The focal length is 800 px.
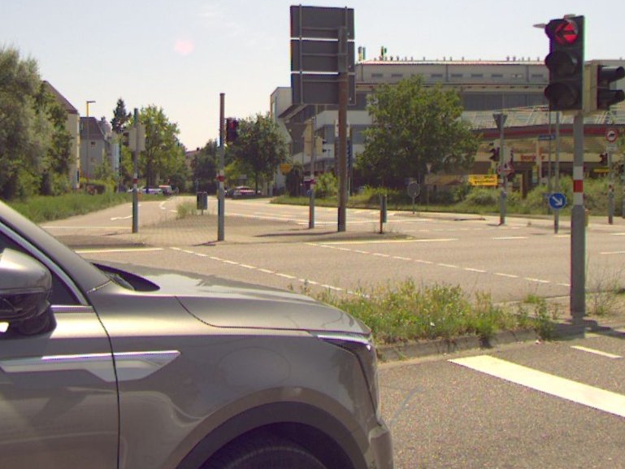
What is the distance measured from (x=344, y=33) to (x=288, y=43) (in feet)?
6.38

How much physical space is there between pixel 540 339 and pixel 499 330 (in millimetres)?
366

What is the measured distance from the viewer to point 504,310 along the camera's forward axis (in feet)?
29.3

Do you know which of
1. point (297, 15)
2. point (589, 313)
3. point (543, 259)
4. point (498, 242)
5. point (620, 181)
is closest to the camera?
point (589, 313)

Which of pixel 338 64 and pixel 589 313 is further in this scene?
pixel 338 64

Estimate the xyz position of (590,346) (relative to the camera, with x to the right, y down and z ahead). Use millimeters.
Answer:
(2446, 959, 8051)

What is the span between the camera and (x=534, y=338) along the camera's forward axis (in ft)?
27.7

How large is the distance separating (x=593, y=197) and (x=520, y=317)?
1861 inches

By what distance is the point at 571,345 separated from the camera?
8158 mm

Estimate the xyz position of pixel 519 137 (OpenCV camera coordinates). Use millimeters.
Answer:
(16961, -8064, 72567)

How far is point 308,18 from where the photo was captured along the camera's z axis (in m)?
25.0

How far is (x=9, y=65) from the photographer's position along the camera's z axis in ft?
134

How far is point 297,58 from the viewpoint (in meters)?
25.0

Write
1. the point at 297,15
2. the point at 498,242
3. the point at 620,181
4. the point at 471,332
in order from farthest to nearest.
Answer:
1. the point at 620,181
2. the point at 297,15
3. the point at 498,242
4. the point at 471,332

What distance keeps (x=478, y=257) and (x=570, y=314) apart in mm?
6274

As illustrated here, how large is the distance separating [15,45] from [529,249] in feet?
107

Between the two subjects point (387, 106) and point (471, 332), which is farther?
point (387, 106)

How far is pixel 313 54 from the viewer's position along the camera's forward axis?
25.1 metres

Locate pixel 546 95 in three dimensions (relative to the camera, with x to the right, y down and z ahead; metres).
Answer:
(2.81, -1.68, 10.64)

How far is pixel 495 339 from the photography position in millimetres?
8179

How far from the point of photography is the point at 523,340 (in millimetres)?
8247

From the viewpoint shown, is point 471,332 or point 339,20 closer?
point 471,332

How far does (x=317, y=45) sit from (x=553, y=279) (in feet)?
45.5
